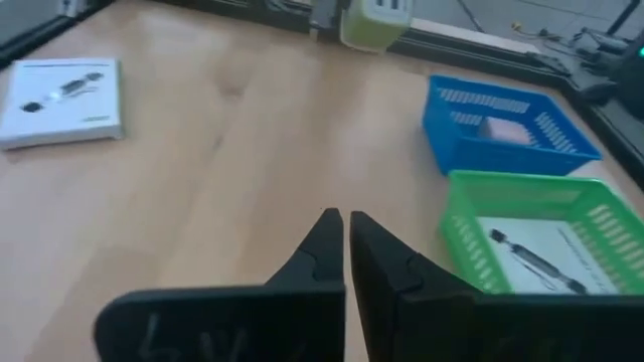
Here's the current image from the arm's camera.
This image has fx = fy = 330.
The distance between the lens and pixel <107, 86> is 0.311m.
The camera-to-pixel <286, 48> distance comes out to 0.470m.
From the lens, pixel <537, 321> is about 0.037m away.
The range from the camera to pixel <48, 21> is 0.396m.
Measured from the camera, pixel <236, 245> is 0.237m away.
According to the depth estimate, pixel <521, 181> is 0.270m from the camera.
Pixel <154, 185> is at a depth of 0.260m.
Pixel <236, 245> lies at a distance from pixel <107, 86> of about 0.212m.
